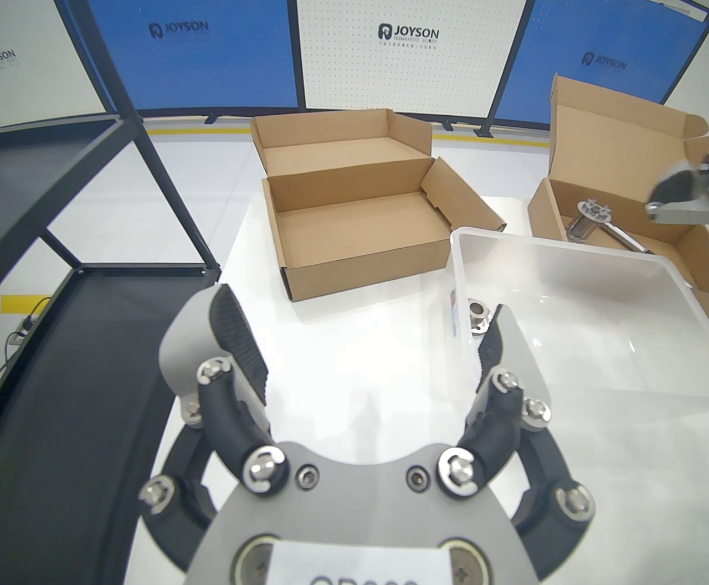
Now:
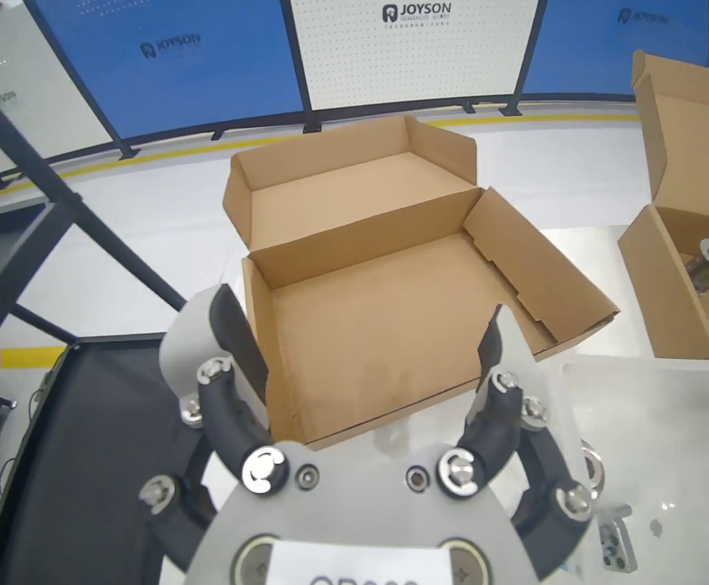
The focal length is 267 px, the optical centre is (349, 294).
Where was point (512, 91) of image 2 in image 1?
[485, 115]
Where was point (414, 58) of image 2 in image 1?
[402, 75]
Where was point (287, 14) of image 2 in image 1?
[293, 18]
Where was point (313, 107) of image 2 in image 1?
[307, 106]
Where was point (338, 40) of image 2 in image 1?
[337, 48]
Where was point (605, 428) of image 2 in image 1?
[499, 303]
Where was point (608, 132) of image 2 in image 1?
hidden
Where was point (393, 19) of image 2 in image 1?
[387, 37]
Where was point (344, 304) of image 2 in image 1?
[331, 225]
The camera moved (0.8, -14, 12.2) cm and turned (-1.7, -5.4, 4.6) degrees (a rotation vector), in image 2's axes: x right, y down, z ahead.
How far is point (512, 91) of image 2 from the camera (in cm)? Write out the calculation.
In image 1: (485, 115)
Lens distortion: too large to triangulate
Depth ≈ 157.1 cm
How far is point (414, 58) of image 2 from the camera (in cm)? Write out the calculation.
In image 1: (402, 75)
Lens distortion: too large to triangulate
Depth ≈ 143.3 cm
